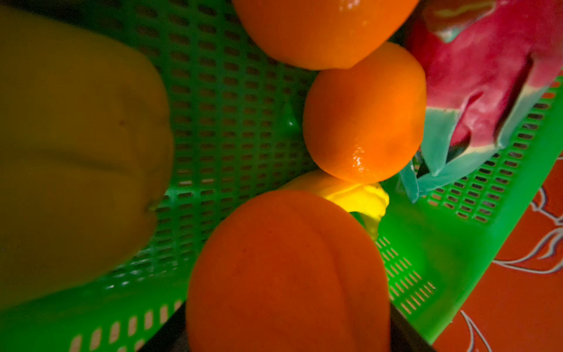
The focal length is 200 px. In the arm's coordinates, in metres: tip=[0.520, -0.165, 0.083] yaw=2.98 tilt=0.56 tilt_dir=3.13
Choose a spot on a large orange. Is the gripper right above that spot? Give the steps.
Large orange: at (315, 34)
Spot straight below the gripper: (242, 220)
Gap right in the image: about 0.012 m
Gap up in the image: about 0.096 m
Image right, in the arm's axes = (cos(yaw), sin(yaw)) = (cos(2.98), sin(2.98)) = (-0.987, 0.161)
Image up, in the arm's axes = (-sin(yaw), cos(yaw)) = (-0.161, -0.987)
Move = gap right * image right + gap up * image up = 0.012 * (-0.987, 0.161) + 0.096 * (-0.161, -0.987) = (-0.027, -0.093) m
New position = tip + move = (0.520, -0.165) + (-0.027, -0.093) = (0.493, -0.258) m
Distance to move = sqrt((-0.027)^2 + (-0.093)^2) = 0.097 m
Lined up (within 0.02 m)? 0.097 >= 0.02, so no
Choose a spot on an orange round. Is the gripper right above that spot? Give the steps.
Orange round: at (366, 101)
Spot straight below the gripper: (242, 220)
Gap right in the image: about 0.045 m
Gap up in the image: about 0.075 m
Image right, in the arm's axes = (cos(yaw), sin(yaw)) = (cos(2.98), sin(2.98)) = (-0.987, 0.161)
Image up, in the arm's axes = (-sin(yaw), cos(yaw)) = (-0.161, -0.987)
Move = gap right * image right + gap up * image up = 0.045 * (-0.987, 0.161) + 0.075 * (-0.161, -0.987) = (-0.056, -0.067) m
New position = tip + move = (0.520, -0.165) + (-0.056, -0.067) = (0.464, -0.232) m
Distance to move = sqrt((-0.056)^2 + (-0.067)^2) = 0.087 m
Lined up (within 0.02 m)? 0.087 >= 0.02, so no
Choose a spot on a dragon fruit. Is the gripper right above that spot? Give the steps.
Dragon fruit: at (485, 47)
Spot straight below the gripper: (242, 220)
Gap right in the image: about 0.108 m
Gap up in the image: about 0.100 m
Image right, in the arm's axes = (cos(yaw), sin(yaw)) = (cos(2.98), sin(2.98)) = (-0.987, 0.161)
Image up, in the arm's axes = (-sin(yaw), cos(yaw)) = (-0.161, -0.987)
Move = gap right * image right + gap up * image up = 0.108 * (-0.987, 0.161) + 0.100 * (-0.161, -0.987) = (-0.123, -0.081) m
New position = tip + move = (0.520, -0.165) + (-0.123, -0.081) = (0.397, -0.246) m
Distance to move = sqrt((-0.123)^2 + (-0.081)^2) = 0.147 m
Lined up (within 0.02 m)? 0.147 >= 0.02, so no
